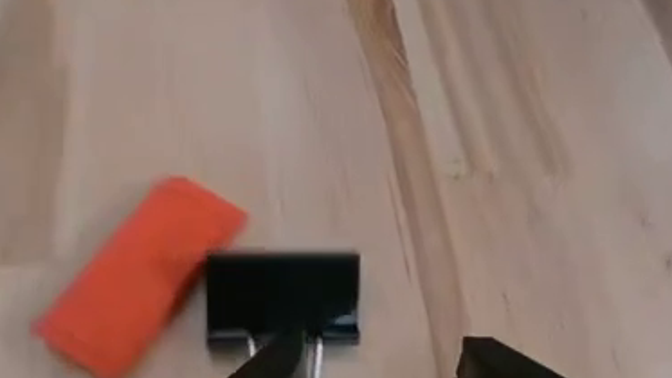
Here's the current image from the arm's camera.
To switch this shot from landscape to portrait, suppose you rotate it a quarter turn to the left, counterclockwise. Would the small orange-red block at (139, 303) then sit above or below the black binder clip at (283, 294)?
Below.
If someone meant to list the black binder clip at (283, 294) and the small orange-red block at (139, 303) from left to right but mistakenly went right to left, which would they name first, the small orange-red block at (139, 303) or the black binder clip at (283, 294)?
The black binder clip.
